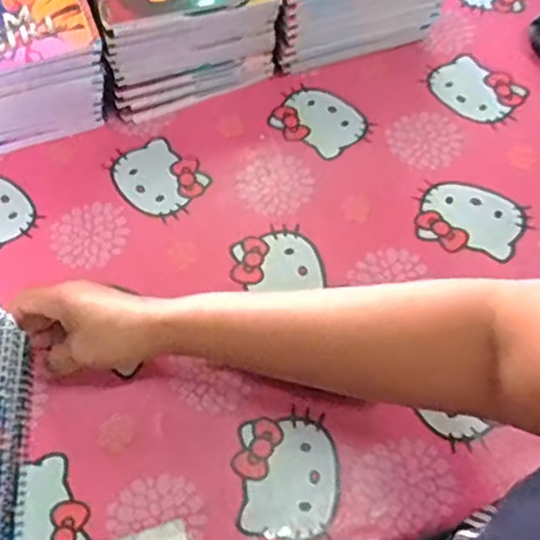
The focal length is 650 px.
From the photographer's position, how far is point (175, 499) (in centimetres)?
47.3

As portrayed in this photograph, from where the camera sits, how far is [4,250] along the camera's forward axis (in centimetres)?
54.5

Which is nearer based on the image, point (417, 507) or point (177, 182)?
point (417, 507)

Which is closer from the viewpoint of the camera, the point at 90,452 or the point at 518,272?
the point at 90,452

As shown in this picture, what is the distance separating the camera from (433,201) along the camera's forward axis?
0.587 meters

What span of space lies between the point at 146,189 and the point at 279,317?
0.736 ft

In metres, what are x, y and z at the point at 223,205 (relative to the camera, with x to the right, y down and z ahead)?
(-0.042, -0.058, 0.576)

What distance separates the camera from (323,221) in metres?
0.575

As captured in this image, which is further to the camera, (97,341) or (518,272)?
(518,272)

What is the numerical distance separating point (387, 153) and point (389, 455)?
0.869ft

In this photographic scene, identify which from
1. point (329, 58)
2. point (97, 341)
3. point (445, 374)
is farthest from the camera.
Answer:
point (329, 58)

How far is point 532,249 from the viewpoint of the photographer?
1.895 ft

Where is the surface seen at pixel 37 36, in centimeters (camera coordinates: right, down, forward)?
(-19.0, -19.1, 49.9)

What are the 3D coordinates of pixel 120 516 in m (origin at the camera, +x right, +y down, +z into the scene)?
(-0.105, 0.169, 0.465)

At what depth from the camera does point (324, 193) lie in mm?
585

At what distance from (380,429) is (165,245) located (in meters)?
0.219

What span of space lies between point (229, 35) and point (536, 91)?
29.8cm

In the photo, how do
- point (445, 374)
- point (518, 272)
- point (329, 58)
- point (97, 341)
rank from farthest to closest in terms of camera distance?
point (329, 58)
point (518, 272)
point (97, 341)
point (445, 374)

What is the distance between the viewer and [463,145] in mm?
615

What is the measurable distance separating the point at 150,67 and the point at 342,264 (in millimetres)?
244

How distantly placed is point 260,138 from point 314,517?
32.0cm

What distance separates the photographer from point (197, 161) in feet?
1.934

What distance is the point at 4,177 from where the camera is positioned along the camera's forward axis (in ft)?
1.880
